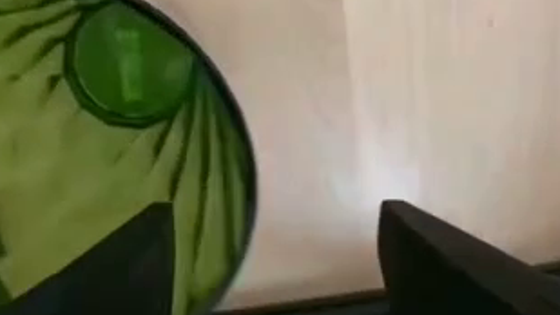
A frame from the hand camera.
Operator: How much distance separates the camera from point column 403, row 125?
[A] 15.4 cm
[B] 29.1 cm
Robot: B
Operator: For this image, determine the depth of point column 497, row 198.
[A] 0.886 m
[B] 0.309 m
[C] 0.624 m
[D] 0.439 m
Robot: B
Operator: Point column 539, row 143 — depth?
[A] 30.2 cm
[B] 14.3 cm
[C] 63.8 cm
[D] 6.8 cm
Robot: A
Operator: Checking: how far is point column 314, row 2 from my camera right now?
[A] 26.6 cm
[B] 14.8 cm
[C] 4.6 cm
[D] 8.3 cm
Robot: A
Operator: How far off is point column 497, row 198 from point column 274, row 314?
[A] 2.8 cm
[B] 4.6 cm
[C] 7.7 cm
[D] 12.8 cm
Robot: D
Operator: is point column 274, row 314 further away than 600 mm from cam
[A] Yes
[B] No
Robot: B
